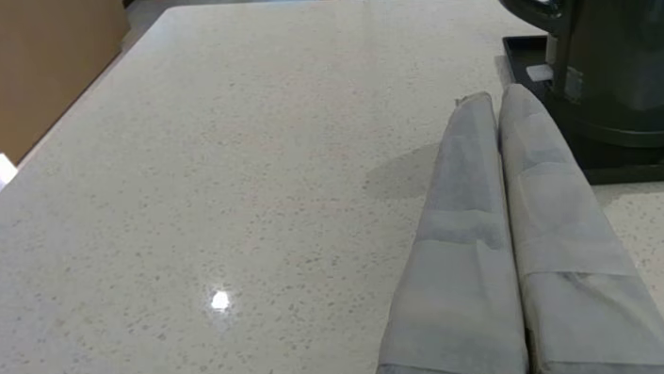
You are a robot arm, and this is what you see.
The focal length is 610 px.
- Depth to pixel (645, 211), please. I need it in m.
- About 0.41m
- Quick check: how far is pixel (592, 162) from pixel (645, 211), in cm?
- About 6cm
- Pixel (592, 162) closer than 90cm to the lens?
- Yes
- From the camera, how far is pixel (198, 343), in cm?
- About 39cm
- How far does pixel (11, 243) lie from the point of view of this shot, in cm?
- About 49cm
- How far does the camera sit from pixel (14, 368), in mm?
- About 398mm
